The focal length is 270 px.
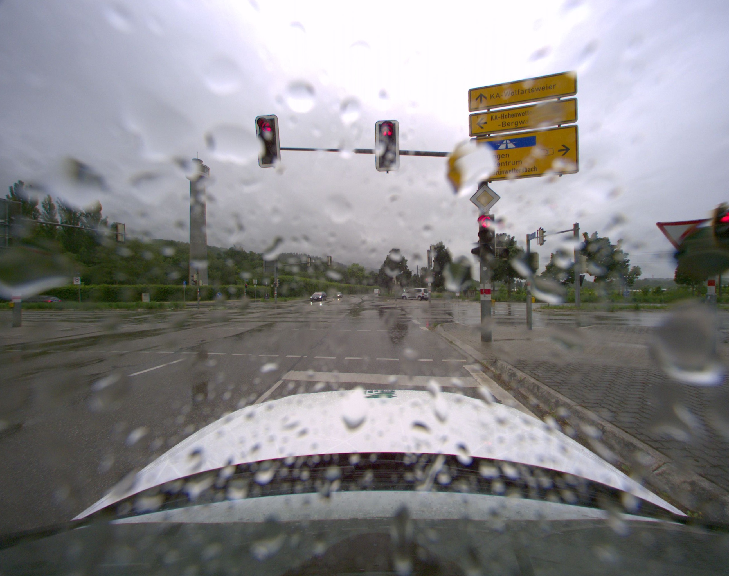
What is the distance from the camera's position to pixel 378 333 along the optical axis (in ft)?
30.7

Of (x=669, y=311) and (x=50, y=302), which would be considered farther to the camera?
(x=50, y=302)

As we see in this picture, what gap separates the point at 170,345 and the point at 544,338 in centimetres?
1079

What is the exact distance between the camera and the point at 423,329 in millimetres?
9801

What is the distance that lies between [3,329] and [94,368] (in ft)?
44.0

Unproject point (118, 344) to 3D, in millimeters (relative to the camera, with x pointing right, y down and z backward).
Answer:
(-7513, 1722, -8168)

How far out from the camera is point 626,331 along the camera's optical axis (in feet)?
29.7

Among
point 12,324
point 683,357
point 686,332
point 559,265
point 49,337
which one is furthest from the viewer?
point 559,265

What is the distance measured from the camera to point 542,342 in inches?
287

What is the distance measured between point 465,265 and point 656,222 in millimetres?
4483

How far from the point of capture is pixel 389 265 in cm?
5330

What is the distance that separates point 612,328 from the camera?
31.1 feet

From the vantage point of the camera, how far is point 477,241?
774 centimetres

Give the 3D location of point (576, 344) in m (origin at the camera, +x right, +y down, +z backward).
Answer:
(5.35, 1.48, -7.07)

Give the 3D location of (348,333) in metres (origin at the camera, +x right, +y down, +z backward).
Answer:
(-0.73, 1.59, -9.39)

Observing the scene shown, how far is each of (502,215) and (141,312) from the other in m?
31.7

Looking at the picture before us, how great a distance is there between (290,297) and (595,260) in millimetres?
46882

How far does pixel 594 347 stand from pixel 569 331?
9.36 feet

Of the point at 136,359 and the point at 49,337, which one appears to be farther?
the point at 49,337

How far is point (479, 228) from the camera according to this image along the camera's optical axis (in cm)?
754

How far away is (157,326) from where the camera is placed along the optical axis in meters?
12.5

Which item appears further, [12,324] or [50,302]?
[50,302]

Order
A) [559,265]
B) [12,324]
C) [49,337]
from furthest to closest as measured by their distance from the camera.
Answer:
1. [559,265]
2. [12,324]
3. [49,337]
